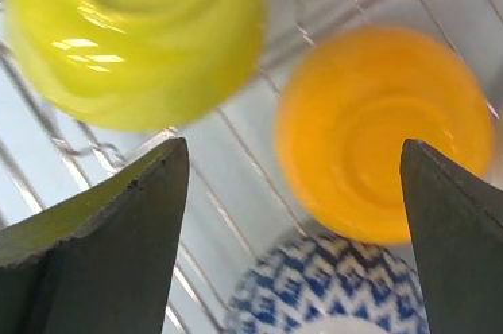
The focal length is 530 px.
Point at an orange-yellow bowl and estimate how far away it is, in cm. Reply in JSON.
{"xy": [378, 86], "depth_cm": 23.3}
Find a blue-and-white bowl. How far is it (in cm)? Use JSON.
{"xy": [327, 322], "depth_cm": 24.4}
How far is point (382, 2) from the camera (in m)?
0.298
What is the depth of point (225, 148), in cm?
30.8
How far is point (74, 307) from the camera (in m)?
0.076
